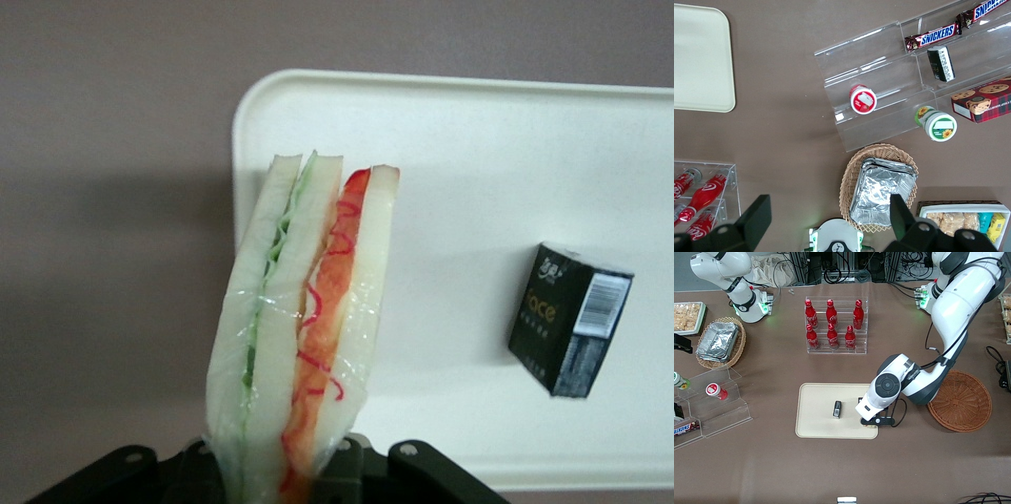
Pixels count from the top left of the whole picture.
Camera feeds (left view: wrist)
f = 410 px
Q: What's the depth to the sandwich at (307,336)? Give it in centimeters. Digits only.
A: 11.5
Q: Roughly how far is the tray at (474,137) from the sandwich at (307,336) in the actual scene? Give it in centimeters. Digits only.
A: 17.0
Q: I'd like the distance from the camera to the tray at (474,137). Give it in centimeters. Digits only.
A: 23.1
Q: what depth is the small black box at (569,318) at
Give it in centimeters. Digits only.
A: 20.8
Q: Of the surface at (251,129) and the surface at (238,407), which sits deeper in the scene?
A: surface at (251,129)
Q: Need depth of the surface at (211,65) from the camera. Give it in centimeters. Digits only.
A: 21.7
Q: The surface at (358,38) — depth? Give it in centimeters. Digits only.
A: 21.6
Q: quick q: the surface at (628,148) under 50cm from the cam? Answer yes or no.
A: Yes.
